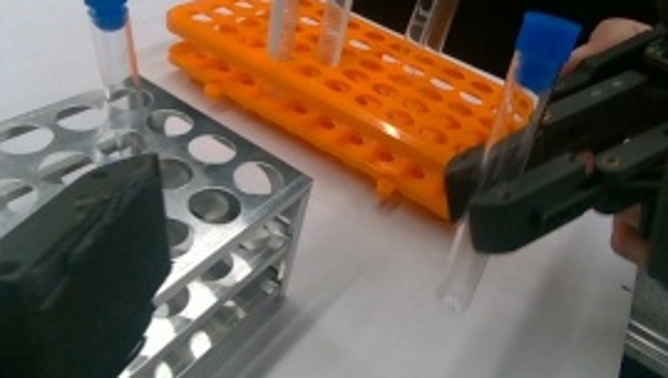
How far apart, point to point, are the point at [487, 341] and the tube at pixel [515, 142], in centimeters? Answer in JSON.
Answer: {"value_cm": 13.2}
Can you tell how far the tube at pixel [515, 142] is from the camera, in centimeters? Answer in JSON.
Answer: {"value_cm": 17.2}
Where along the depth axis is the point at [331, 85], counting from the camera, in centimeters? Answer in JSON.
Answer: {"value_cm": 33.7}
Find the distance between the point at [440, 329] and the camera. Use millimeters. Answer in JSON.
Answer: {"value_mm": 267}
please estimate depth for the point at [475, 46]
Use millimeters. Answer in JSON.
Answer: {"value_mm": 1121}
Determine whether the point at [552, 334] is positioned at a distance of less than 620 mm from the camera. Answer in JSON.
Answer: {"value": true}
